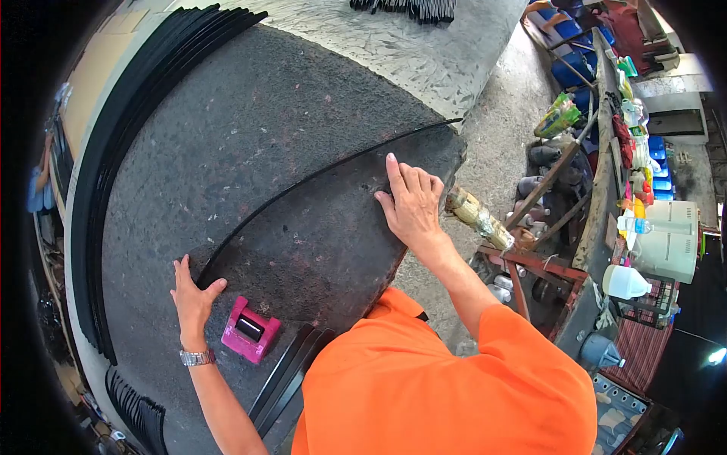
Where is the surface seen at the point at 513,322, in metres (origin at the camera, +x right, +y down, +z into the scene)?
(0.181, 0.123, 0.275)

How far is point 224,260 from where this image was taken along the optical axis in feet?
1.187

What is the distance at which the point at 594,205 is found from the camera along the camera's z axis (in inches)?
28.11

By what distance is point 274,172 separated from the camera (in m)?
0.367

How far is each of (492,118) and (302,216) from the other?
1499 mm

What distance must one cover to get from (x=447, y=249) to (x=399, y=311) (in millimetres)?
173

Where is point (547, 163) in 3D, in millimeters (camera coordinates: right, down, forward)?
(1147, -503, 1303)

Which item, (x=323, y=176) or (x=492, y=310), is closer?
(x=492, y=310)

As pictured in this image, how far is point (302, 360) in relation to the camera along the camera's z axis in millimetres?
407

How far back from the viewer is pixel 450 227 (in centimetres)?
134.6

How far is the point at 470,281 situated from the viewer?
1.197 ft

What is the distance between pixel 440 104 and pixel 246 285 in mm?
572

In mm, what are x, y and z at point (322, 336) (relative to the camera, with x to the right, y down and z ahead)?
(-123, 199, 415)

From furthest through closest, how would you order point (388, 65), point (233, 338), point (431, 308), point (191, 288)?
point (431, 308) → point (388, 65) → point (233, 338) → point (191, 288)

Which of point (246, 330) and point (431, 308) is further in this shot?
point (431, 308)

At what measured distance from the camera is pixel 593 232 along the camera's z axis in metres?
0.700

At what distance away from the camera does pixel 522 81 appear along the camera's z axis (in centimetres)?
134.4

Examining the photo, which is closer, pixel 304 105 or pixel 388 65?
pixel 304 105

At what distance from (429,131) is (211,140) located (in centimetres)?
43.0

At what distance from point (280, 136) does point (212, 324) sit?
1.329 feet

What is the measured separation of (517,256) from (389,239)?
0.995m

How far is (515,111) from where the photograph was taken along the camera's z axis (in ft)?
4.483

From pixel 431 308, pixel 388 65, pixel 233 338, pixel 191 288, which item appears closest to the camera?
pixel 191 288
